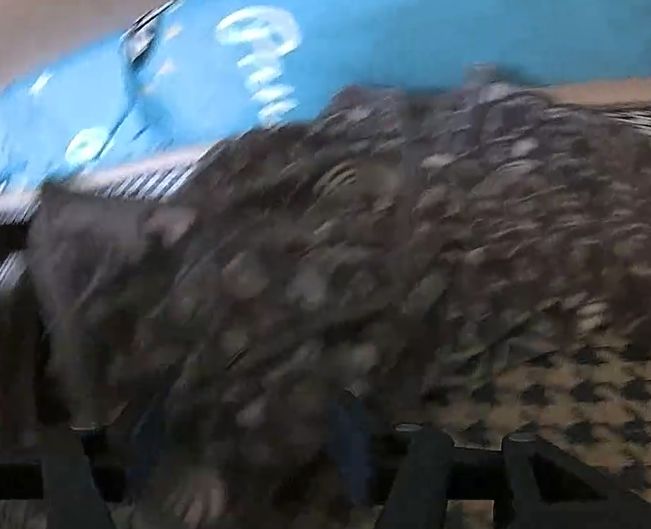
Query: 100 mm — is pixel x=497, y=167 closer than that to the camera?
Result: Nope
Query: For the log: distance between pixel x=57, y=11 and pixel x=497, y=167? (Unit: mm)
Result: 1651
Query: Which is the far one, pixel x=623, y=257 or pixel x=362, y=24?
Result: pixel x=362, y=24
